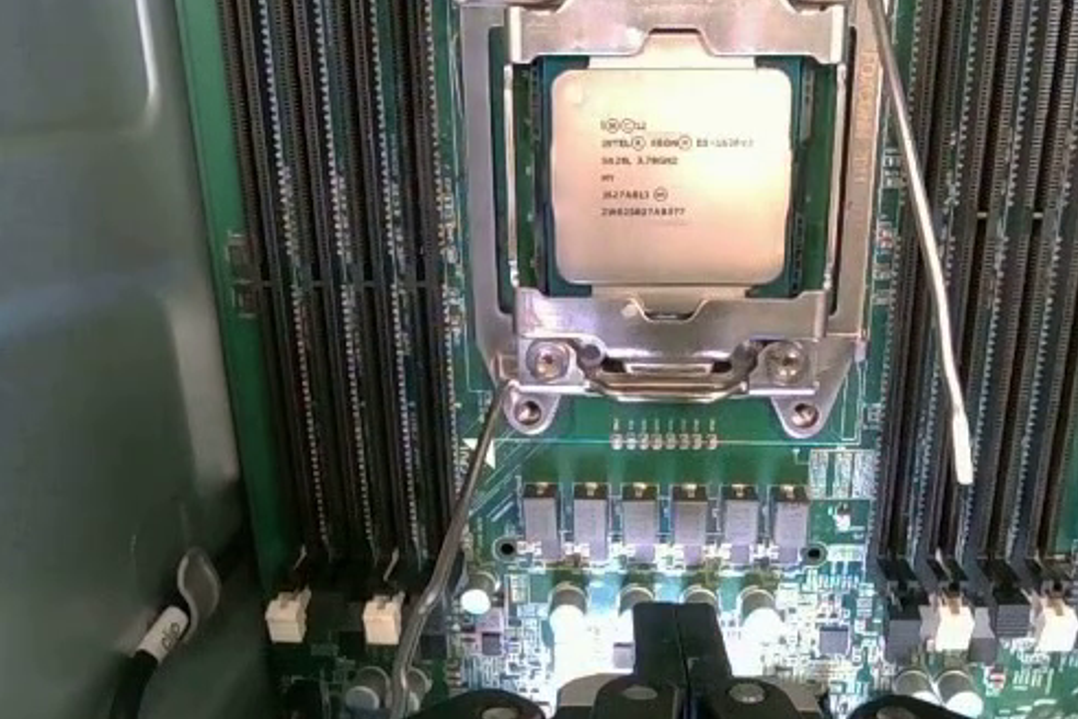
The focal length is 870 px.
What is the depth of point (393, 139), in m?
0.161
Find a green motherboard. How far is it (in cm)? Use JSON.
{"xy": [656, 452], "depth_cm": 17.9}
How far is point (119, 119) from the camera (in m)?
0.146
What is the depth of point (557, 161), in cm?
15.4
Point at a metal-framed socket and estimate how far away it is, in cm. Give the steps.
Pixel: (664, 323)
Edges: (468, 191), (914, 166)
Size in the image = √((914 − 468)² + (191 − 166)²) = 447 px
Actual size ≈ 8.2 cm
Depth = focal length × actual size / size in the image = 870 × 8.2 / 447 = 16.0 cm
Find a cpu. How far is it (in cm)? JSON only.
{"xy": [669, 147], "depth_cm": 15.2}
